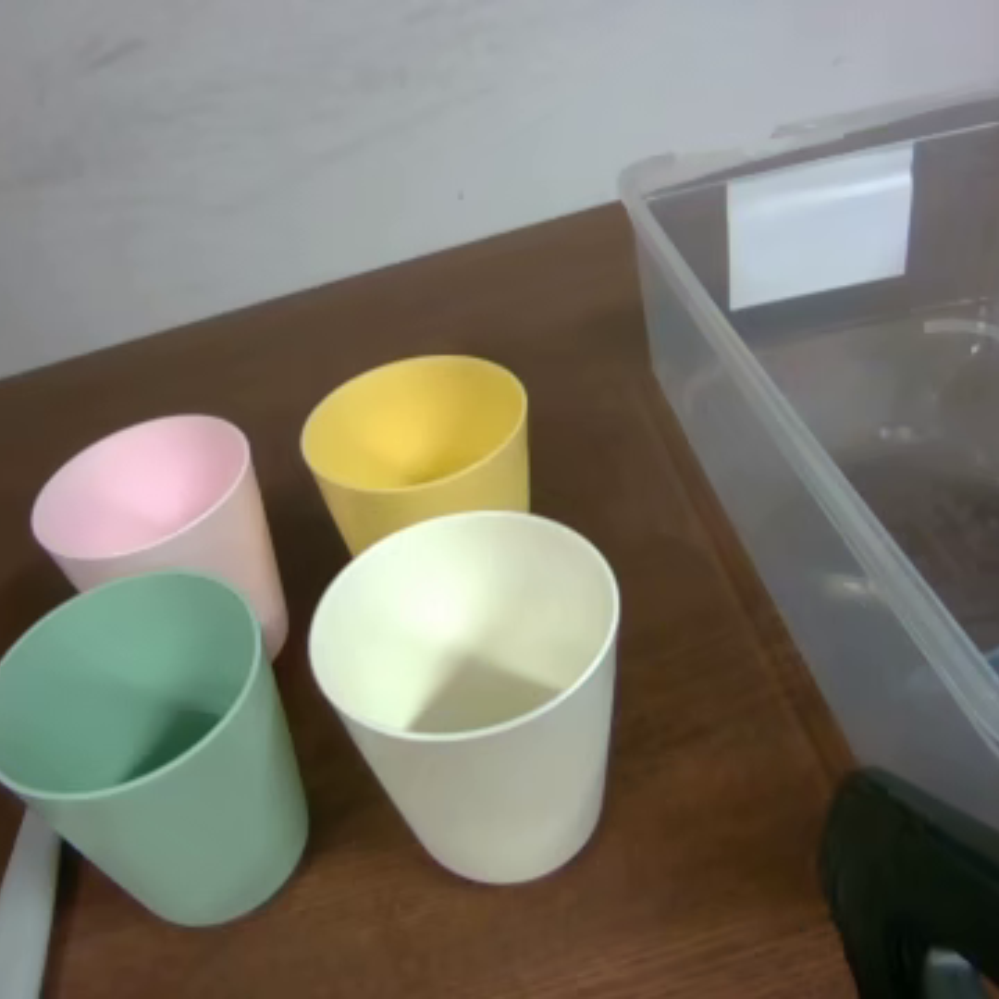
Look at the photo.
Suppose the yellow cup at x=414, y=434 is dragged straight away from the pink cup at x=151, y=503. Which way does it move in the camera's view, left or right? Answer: Right.
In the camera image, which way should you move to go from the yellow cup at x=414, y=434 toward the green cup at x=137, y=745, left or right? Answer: Left.
